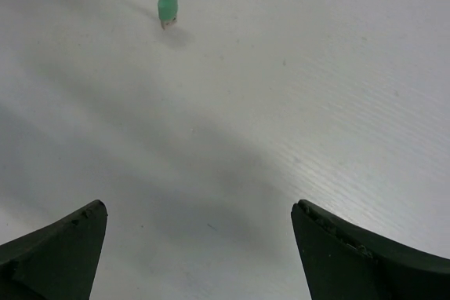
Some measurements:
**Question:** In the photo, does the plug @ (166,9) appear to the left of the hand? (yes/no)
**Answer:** yes

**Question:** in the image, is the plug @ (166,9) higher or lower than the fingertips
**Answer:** higher

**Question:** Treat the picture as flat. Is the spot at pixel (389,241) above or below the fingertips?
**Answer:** below

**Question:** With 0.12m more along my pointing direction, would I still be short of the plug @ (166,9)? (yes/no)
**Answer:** yes

